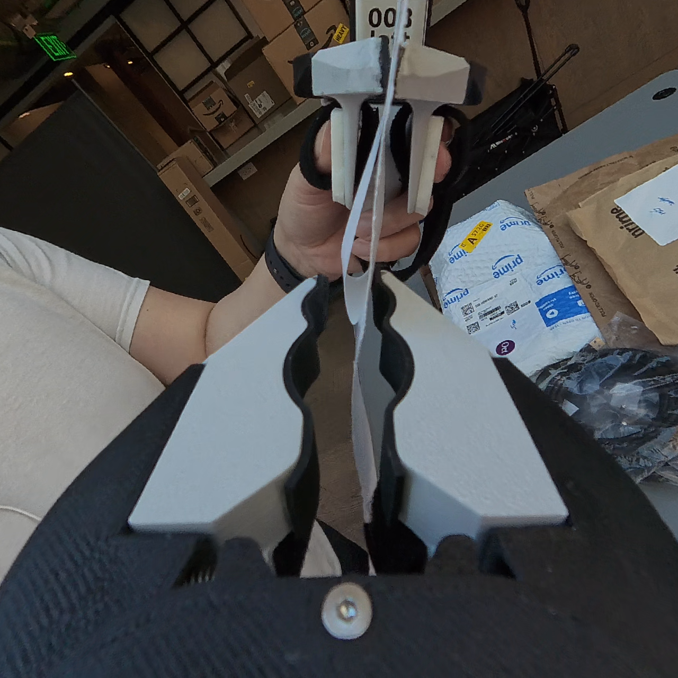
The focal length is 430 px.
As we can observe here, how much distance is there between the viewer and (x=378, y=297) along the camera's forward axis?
0.416 ft

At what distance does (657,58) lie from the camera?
7.658 feet

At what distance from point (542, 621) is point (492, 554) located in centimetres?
1.3

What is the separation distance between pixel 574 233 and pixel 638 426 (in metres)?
0.288

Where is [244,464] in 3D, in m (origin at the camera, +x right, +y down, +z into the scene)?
(-0.016, 0.021, 0.074)

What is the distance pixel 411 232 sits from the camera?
0.787ft

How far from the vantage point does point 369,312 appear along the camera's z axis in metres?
0.852

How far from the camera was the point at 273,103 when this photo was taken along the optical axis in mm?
2906

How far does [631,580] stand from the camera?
0.187ft

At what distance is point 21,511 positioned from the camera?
29.6cm

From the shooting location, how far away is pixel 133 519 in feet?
0.220

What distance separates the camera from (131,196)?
2.533 metres

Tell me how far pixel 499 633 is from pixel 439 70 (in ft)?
0.478

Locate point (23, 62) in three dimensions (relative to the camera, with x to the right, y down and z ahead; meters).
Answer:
(-2.907, -2.570, 3.915)

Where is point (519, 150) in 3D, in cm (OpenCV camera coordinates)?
(100.1, -104.8, 225.1)
